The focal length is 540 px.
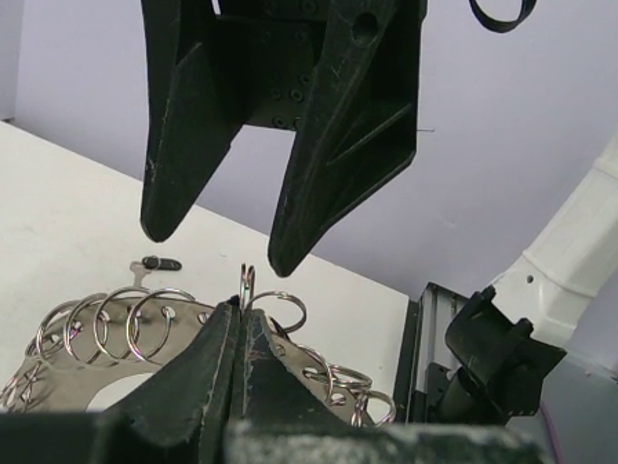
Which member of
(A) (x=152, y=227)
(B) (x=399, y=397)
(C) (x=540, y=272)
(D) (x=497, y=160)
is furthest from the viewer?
(D) (x=497, y=160)

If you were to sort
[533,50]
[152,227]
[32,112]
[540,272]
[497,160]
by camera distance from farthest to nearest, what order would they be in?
[32,112] → [497,160] → [533,50] → [540,272] → [152,227]

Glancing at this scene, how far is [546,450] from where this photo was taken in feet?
1.92

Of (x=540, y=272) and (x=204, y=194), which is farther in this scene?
(x=204, y=194)

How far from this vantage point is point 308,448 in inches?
1.27

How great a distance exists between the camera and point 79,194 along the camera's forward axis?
0.71 meters

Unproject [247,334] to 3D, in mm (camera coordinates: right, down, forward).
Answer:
(-14, 23, 118)

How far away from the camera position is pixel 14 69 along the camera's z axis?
850 mm

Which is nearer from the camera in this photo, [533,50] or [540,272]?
[540,272]

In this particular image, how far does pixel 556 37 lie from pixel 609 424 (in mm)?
465

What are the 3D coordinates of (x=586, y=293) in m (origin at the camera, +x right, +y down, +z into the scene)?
(0.223, 0.050, 0.454)

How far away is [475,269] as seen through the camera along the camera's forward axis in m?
0.80

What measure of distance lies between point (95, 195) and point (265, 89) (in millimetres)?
570

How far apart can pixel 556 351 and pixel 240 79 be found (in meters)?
0.38

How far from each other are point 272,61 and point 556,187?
2.021 ft

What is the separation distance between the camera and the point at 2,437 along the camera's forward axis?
0.03m

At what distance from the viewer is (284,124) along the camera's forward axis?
9.41 inches

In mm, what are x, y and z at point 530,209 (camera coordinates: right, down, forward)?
(293, -29, 752)

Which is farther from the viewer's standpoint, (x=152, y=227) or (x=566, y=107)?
(x=566, y=107)

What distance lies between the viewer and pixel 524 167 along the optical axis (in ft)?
2.41

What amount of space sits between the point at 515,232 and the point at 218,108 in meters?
0.63

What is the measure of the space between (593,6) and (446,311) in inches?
16.21

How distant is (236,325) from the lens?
12.5 cm
